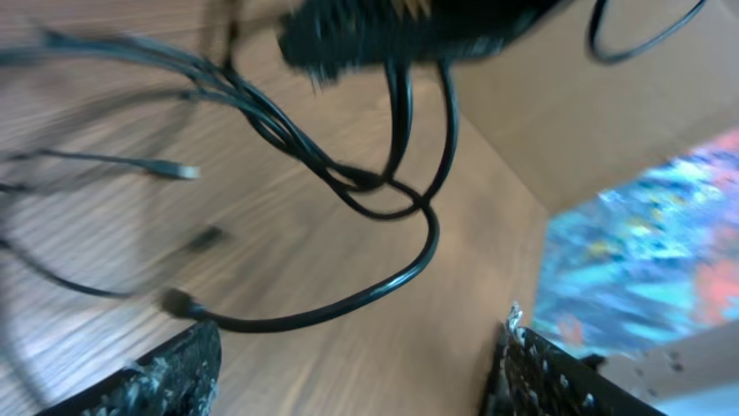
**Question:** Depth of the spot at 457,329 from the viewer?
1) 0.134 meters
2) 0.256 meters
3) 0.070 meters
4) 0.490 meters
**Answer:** 4) 0.490 meters

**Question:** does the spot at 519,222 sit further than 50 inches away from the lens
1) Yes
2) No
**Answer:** 2) No

